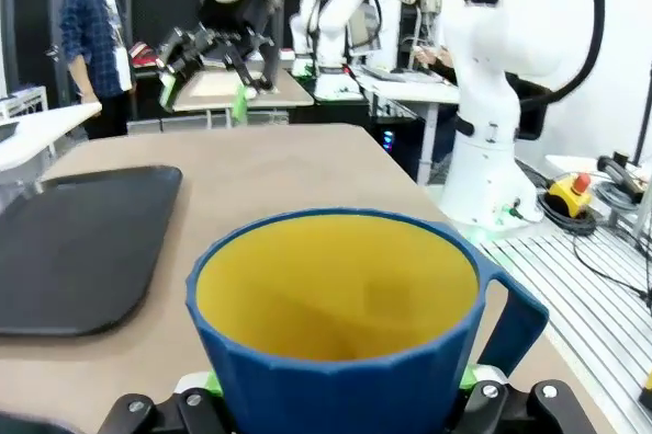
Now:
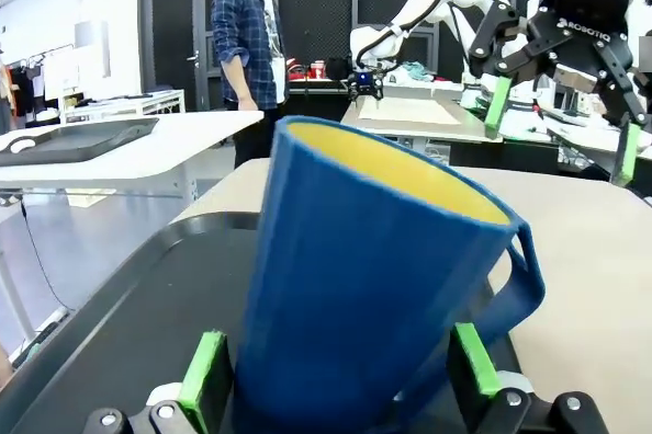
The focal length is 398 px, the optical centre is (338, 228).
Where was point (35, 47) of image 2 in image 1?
out of view
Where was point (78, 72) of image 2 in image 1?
out of view
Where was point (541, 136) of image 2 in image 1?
[352, 95]
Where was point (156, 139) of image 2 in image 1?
[18, 139]
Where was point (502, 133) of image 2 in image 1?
[316, 95]
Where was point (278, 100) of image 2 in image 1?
[123, 87]
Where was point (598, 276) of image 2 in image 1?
[267, 182]
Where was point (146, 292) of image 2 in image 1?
[13, 222]
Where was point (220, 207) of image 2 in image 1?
[54, 176]
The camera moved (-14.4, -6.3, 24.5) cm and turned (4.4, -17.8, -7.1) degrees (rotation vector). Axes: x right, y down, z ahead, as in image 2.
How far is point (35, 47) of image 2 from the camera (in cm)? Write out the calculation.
Match in image 1: out of view, so can't triangulate
Estimated depth ≈ 395.2 cm
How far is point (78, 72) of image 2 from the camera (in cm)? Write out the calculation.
Match in image 1: out of view, so can't triangulate
Estimated depth ≈ 297.7 cm
